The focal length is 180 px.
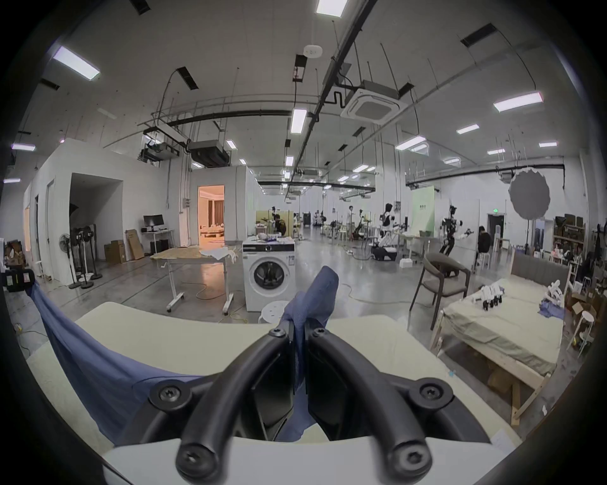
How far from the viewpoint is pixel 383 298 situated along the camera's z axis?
7.904ft

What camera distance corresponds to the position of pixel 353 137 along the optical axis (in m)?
7.686

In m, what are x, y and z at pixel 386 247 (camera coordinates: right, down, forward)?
(2.279, 0.123, 4.605)

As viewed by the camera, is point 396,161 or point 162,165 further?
point 396,161

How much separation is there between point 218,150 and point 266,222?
350.8 cm

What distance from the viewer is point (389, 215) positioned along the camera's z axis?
4483mm

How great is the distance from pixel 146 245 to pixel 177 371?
20.126 ft

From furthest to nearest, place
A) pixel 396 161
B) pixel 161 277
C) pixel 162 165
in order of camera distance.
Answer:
pixel 396 161 > pixel 162 165 > pixel 161 277

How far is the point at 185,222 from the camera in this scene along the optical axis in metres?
5.848

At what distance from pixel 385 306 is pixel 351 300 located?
19.48 inches

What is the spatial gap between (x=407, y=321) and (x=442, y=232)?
282.0 centimetres

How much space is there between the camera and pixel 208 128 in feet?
20.243

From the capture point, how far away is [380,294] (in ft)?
8.334

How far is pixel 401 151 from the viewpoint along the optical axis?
626.0 centimetres

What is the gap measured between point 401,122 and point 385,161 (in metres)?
2.048

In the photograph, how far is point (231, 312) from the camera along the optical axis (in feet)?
6.456

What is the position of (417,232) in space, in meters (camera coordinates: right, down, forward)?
(3.380, -0.300, 4.663)

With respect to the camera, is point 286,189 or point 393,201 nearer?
point 393,201

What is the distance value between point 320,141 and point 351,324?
30.536 ft

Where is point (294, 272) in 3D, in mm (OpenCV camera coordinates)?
(-108, 334, 2042)

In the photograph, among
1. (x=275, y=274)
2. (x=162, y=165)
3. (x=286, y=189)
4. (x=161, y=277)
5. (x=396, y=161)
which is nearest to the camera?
(x=275, y=274)

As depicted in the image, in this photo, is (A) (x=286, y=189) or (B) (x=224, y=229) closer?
(B) (x=224, y=229)

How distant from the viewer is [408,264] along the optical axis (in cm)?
387.0
